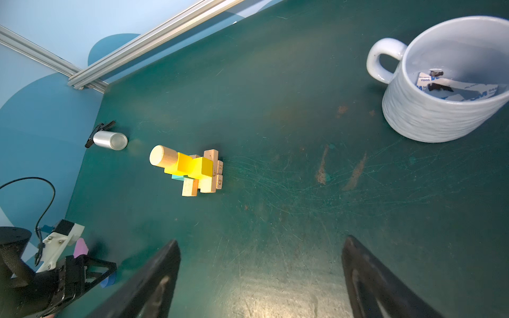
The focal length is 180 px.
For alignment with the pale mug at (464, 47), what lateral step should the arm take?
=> Right 0.230 m.
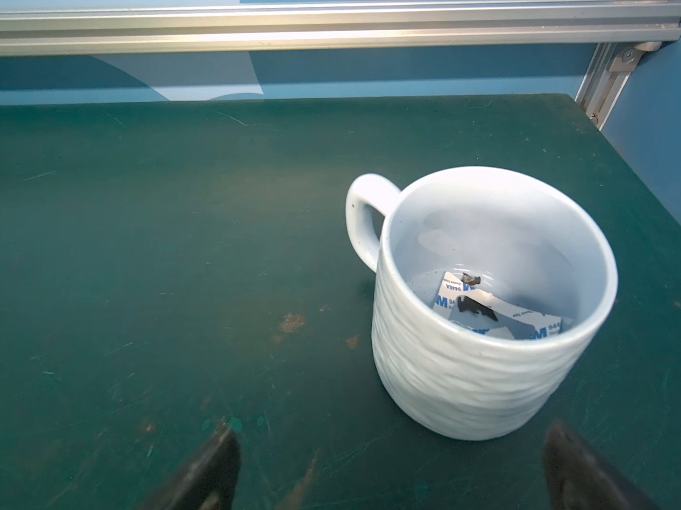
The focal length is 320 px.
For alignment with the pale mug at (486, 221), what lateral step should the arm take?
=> Right 0.057 m.
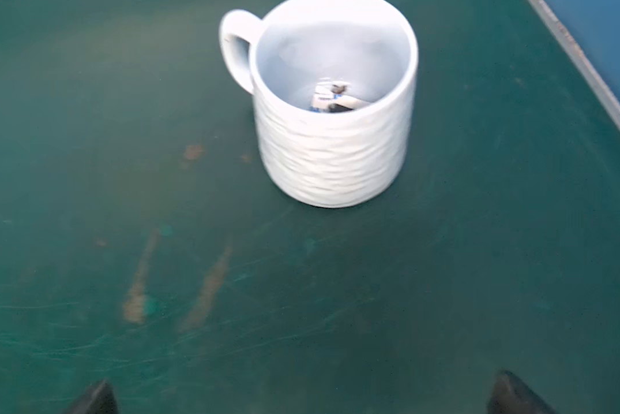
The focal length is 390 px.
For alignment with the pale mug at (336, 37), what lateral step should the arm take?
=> Right 0.032 m.
